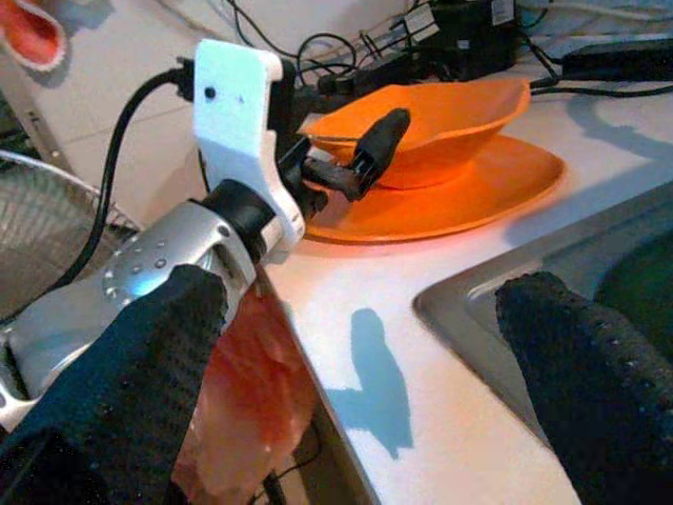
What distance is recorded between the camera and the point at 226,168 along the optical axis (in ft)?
0.721

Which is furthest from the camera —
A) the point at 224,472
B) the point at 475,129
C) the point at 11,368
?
the point at 224,472

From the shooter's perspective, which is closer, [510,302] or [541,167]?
[510,302]

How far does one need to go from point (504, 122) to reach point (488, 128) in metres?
0.015

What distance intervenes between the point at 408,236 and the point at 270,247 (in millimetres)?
98

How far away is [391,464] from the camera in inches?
6.51

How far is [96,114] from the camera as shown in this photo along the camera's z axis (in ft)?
2.239

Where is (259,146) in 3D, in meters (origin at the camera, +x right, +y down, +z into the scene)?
(-0.036, -0.047, 0.196)

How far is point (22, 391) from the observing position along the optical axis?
163 millimetres

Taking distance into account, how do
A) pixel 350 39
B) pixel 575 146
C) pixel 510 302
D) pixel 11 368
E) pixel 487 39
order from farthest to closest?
pixel 350 39 → pixel 487 39 → pixel 575 146 → pixel 11 368 → pixel 510 302

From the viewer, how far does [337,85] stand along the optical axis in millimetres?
651

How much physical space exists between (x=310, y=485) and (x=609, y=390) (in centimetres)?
92.3

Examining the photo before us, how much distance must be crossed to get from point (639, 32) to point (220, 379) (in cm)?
61.5

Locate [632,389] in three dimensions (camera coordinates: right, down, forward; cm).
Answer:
(4.2, 2.0, 6.0)

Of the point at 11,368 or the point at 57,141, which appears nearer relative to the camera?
the point at 11,368

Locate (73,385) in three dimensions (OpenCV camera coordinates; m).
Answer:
(-0.038, 0.020, 0.060)

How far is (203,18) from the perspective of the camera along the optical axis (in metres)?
0.678

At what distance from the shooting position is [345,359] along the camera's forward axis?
0.220m

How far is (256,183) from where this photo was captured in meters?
0.214

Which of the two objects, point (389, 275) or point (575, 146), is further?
point (575, 146)

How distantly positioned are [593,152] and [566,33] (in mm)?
335

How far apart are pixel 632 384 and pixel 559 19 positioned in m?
0.680

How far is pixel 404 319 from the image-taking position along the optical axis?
232 millimetres
